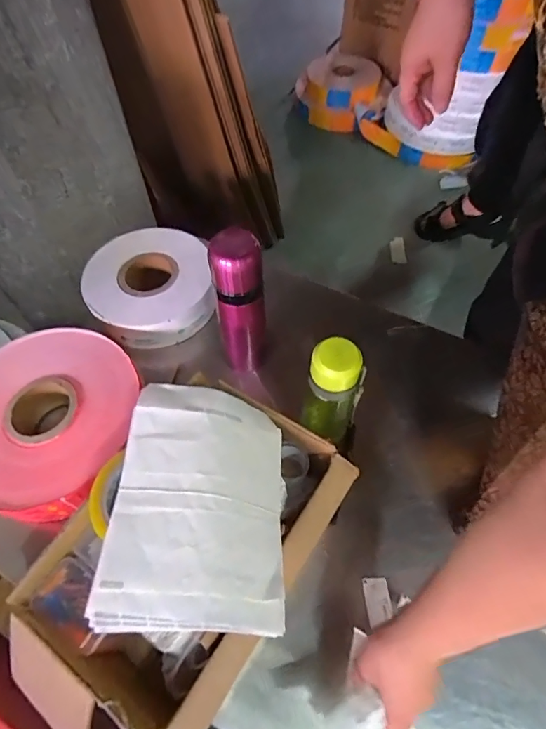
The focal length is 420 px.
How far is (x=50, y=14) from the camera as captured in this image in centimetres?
63.7

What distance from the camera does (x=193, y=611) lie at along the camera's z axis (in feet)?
1.132

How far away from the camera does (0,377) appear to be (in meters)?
0.588

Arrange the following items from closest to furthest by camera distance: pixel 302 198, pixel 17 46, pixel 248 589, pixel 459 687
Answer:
pixel 248 589 → pixel 459 687 → pixel 17 46 → pixel 302 198

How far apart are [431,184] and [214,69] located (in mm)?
871

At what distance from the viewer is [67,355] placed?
609mm

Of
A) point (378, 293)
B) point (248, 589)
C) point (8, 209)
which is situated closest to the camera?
point (248, 589)

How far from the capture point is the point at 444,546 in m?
0.525

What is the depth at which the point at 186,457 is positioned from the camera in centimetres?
42.0

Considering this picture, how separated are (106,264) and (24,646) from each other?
20.59 inches

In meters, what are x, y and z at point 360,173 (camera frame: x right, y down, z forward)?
(0.314, -0.687, 1.526)

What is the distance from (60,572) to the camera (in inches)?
16.83

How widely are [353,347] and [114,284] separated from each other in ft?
1.411

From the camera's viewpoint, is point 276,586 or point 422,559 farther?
point 422,559

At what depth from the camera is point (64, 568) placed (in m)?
0.430

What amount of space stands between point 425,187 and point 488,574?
57.83 inches

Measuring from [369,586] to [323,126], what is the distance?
5.370 feet

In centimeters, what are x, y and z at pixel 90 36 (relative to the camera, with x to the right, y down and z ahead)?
(-31.0, -55.7, 72.3)

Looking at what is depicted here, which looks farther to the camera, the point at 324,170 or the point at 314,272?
the point at 324,170

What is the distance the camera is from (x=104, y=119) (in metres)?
0.795

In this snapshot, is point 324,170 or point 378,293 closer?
point 378,293

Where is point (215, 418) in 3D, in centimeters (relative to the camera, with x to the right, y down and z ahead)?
(-6.1, 5.8, 45.0)

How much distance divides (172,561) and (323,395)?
0.219 meters
